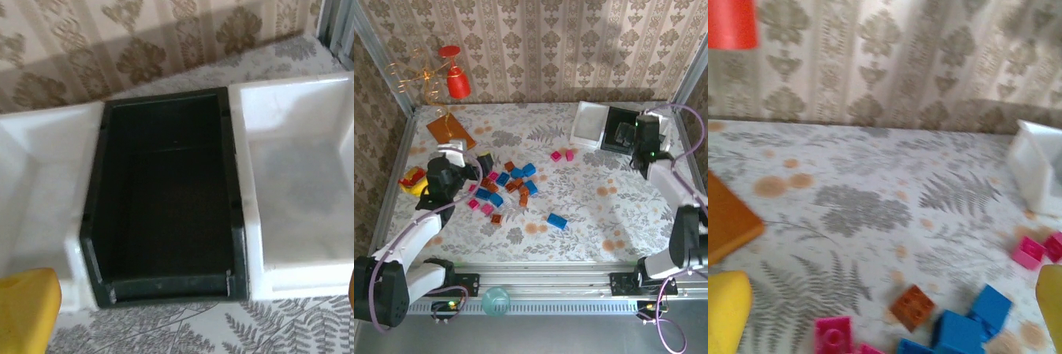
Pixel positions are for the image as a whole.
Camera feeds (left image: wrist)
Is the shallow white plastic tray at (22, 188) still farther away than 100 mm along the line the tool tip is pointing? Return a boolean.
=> True
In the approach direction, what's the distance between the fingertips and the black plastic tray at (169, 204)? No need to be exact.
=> Roughly 20 cm.
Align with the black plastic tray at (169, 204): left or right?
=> From what I can see, left.
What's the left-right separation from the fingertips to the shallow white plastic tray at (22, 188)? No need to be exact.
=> It's 19 cm left.
